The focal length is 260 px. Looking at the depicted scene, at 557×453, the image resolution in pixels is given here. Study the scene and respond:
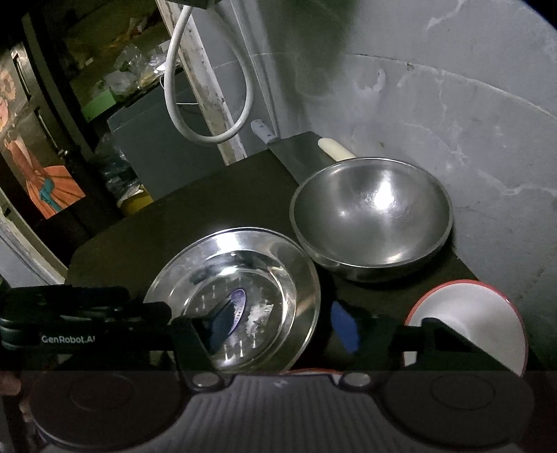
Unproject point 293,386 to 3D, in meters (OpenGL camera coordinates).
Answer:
(0.003, -0.033, -0.051)

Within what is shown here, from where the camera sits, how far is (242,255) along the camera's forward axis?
215 millimetres

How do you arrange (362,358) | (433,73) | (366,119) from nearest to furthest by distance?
(362,358) < (433,73) < (366,119)

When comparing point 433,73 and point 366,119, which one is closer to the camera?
point 433,73

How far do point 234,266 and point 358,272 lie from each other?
0.353 ft

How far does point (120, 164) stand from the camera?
1295 millimetres

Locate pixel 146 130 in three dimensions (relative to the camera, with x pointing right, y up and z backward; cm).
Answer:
(-51.0, 41.1, -81.0)

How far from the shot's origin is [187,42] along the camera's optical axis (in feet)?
1.370

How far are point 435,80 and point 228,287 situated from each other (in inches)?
8.84

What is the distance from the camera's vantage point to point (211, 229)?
29.0 cm

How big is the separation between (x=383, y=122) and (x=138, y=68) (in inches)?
68.95

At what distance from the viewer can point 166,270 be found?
22.1 centimetres

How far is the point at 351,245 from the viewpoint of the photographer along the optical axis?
0.205 m

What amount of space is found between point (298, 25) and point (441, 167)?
0.242 metres

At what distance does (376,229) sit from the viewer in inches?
8.18

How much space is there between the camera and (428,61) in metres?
0.121

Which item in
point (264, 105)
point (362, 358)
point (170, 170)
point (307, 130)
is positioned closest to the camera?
point (362, 358)

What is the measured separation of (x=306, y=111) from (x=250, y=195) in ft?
0.566

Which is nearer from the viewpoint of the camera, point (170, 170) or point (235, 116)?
point (235, 116)

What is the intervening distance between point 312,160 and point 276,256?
17.7 cm

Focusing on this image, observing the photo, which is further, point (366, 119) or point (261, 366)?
point (366, 119)

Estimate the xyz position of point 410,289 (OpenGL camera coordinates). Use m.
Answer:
(0.099, -0.038, -0.180)

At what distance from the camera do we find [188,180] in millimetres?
1017
